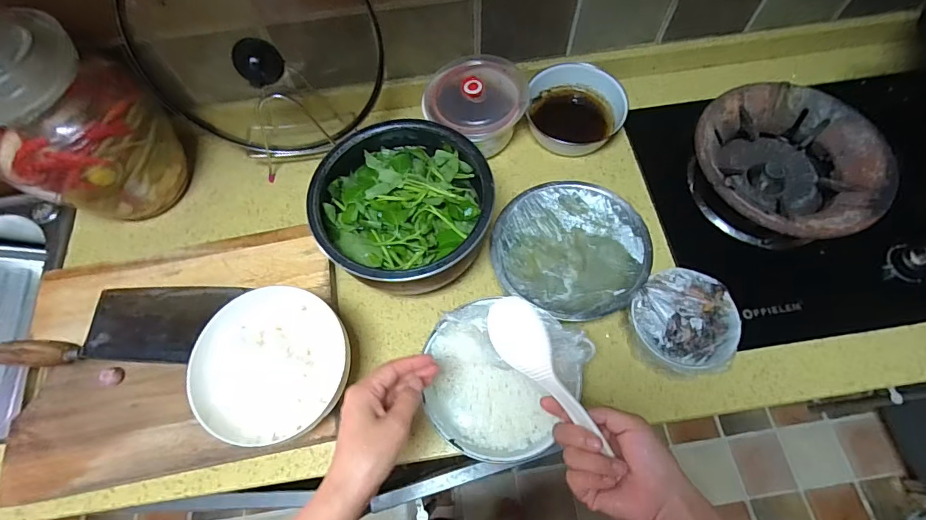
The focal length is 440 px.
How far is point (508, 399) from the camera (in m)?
0.491
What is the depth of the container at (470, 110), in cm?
70.2
